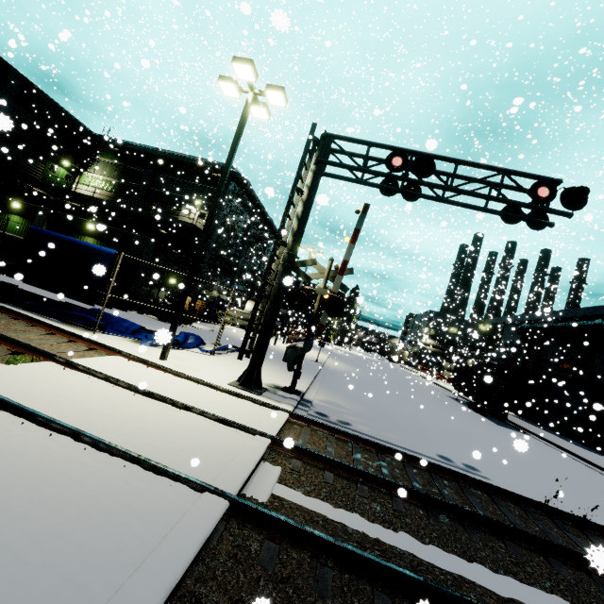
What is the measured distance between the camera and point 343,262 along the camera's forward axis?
442 inches

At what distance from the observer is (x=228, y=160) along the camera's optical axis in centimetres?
1035

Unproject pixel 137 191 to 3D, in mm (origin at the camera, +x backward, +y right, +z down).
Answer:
(-30172, -16453, -11079)

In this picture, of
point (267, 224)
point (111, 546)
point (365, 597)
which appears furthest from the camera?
point (267, 224)

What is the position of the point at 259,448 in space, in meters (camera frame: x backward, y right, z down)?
(-5.63, -0.80, 2.74)

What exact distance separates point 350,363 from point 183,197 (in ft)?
81.0

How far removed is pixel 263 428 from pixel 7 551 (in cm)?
454

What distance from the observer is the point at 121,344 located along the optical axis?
10.9 m

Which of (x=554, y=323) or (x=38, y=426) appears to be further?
(x=554, y=323)

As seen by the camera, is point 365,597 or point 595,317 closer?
point 365,597

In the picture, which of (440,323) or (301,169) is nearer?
(301,169)

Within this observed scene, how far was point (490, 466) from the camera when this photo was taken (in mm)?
10305

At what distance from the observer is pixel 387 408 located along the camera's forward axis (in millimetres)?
15039

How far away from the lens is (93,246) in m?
11.4

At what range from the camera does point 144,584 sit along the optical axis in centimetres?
252

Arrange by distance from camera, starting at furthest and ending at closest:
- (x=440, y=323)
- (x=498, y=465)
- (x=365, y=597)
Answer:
(x=440, y=323)
(x=498, y=465)
(x=365, y=597)

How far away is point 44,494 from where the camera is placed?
3146mm

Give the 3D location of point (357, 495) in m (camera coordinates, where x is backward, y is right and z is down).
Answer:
(-5.48, 1.00, 3.52)

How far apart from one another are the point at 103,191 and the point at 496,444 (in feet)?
125

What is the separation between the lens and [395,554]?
4270 mm

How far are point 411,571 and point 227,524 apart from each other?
250 centimetres

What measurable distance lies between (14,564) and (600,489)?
17.8m

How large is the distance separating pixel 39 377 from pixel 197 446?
360 centimetres
